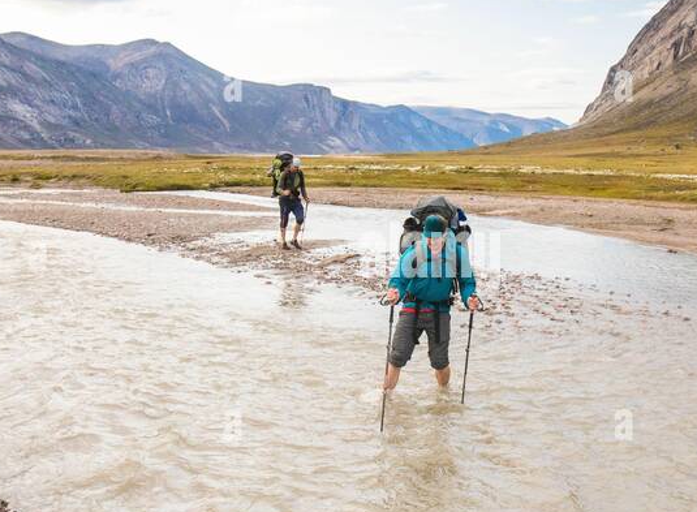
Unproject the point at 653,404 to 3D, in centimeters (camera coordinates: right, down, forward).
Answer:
(568, 277, 1255)

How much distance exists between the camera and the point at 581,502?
897cm

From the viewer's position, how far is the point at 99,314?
797 inches

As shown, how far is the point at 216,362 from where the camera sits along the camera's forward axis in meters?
15.6

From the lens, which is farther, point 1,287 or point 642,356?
point 1,287

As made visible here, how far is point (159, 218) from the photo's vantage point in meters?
45.8

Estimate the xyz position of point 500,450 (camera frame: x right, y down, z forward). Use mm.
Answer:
(2418, 3060, 10820)

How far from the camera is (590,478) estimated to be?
9620 millimetres

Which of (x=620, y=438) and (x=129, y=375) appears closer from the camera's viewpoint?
(x=620, y=438)

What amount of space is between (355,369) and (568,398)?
14.8ft

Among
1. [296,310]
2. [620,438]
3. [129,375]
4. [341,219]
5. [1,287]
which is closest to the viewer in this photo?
[620,438]

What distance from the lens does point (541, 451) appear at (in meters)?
10.7

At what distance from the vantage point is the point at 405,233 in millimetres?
12770

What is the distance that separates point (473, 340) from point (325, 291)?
7123mm

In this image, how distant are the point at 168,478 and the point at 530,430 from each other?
225 inches

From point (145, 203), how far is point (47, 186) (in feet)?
90.0

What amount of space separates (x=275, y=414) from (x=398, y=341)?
8.10 feet

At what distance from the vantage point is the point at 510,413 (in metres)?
12.4

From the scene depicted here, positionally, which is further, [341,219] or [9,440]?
[341,219]

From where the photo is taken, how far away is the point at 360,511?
8.99 m

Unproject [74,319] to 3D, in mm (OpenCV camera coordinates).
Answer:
(-7016, 1773, 19679)

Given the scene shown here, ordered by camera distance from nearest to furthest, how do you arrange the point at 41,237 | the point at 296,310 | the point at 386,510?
1. the point at 386,510
2. the point at 296,310
3. the point at 41,237

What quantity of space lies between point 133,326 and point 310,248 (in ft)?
49.0
